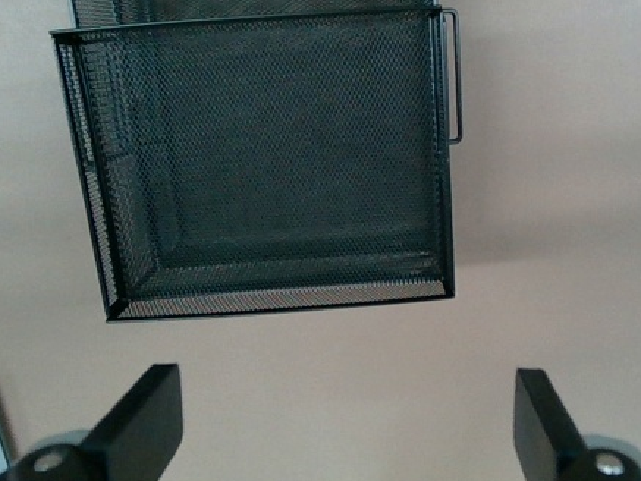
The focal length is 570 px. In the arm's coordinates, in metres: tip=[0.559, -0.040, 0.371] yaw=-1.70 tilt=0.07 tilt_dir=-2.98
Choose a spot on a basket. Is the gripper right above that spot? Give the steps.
Basket: at (255, 81)
Going straight down, the gripper lands at: (367, 168)
Gap right in the picture ≈ -0.097 m
Gap up in the picture ≈ 0.081 m
Picture right, in the arm's axes = (cos(yaw), sin(yaw)) = (cos(-1.70), sin(-1.70)) = (-0.129, -0.992)
Picture up, in the arm's axes = (-sin(yaw), cos(yaw)) = (0.992, -0.129)
Move = gap right * picture right + gap up * picture up = -0.097 * (-0.129, -0.992) + 0.081 * (0.992, -0.129) = (0.093, 0.086) m
Goal = tip + move = (0.559, -0.040) + (0.093, 0.086) = (0.652, 0.046) m
Distance to move = sqrt(0.093^2 + 0.086^2) = 0.127 m
Lined up (within 0.02 m)? 0.127 >= 0.02, so no
